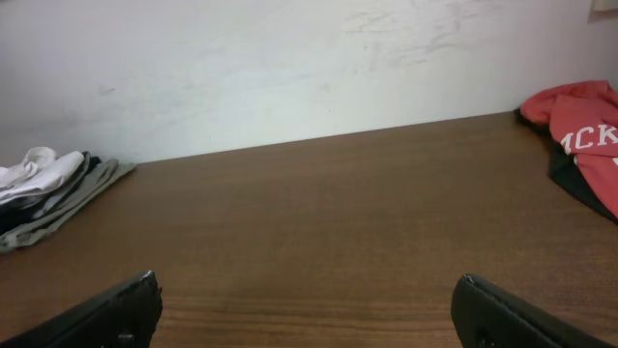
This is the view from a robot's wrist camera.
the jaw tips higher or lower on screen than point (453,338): higher
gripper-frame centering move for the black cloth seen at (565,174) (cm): 30.8 right; 8.5 down
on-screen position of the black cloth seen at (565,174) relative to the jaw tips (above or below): above
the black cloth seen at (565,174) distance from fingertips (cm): 41.7
